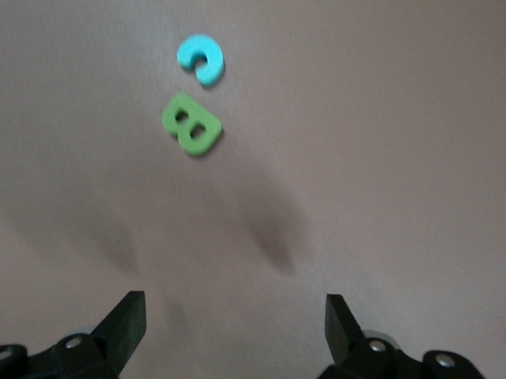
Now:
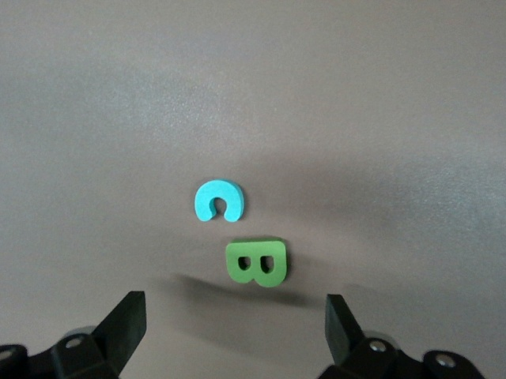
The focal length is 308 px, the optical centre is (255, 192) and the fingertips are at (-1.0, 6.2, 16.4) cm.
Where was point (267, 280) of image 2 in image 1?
[187, 144]
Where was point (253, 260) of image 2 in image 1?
[188, 119]
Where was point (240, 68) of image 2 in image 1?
out of view
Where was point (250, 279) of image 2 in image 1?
[174, 130]
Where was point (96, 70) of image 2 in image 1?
out of view
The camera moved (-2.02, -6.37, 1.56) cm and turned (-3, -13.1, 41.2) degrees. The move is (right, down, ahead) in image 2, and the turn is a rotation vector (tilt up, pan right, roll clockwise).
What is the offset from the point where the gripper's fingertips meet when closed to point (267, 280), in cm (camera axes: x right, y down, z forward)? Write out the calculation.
Match in image 1: (187, 144)
Lens distortion: small
Corrected for the turn = (187, 144) rotated by (3, 13.1, -41.2) degrees = (233, 162)
Disparity in y = 162 - 280 = -118 px
Pixels from centre = 162 - 192 = -30 px
Depth = (focal length * move down - pixels from centre * move ahead) / disparity = (308 * (-6.37) - (-30) * 1.56) / (-118) = (-1961.96 - (-46.8)) / (-118) = -1915.16 / (-118) = 16.2 cm
Right of the camera = (x - centre x) * depth / focal length = (267 - 255) * 16.2 / 308 = 0.6 cm
Down from the camera = (y - centre y) * depth / focal length = (280 - 192) * 16.2 / 308 = 4.6 cm
From the fingertips = (right, down, depth) - fingertips = (0.6, 4.6, 16.2) - (-1.0, 6.2, 16.4) = (1.6, -1.6, -0.2) cm
Between the fingers? maybe
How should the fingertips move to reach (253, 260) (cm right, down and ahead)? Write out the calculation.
Match in image 1: (188, 119)
Lens distortion: small
Corrected for the turn = (188, 119) rotated by (3, 13.1, -41.2) degrees = (218, 143)
Disparity in y = 143 - 260 = -117 px
Pixels from centre = 143 - 192 = -49 px
Depth = (focal length * move down - pixels from centre * move ahead) / disparity = (308 * (-6.37) - (-49) * 1.56) / (-117) = (-1961.96 - (-76.44)) / (-117) = -1885.52 / (-117) = 16.1 cm
Right of the camera = (x - centre x) * depth / focal length = (253 - 255) * 16.1 / 308 = -0.1 cm
Down from the camera = (y - centre y) * depth / focal length = (260 - 192) * 16.1 / 308 = 3.6 cm
From the fingertips = (right, down, depth) - fingertips = (-0.1, 3.6, 16.1) - (-1.0, 6.2, 16.4) = (0.9, -2.6, -0.3) cm
Between the fingers? no
